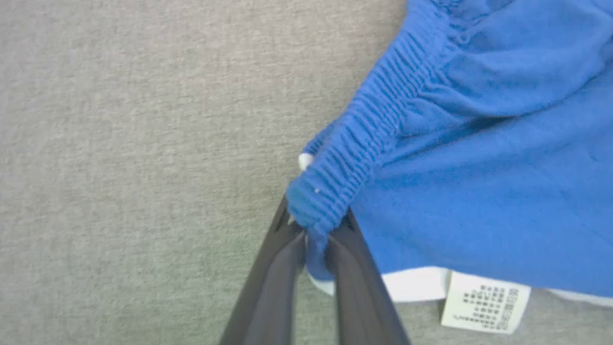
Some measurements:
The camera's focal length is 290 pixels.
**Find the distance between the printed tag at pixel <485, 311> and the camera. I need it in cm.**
11.0cm

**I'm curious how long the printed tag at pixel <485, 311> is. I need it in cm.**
3.0cm

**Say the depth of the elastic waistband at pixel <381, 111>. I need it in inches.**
4.5in

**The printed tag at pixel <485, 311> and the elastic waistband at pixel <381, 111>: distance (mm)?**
88mm

